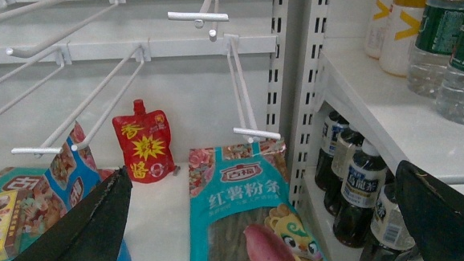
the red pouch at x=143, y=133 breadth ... 9 centimetres
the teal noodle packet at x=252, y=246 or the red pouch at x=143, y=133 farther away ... the red pouch
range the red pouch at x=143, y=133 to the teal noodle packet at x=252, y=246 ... 28 centimetres
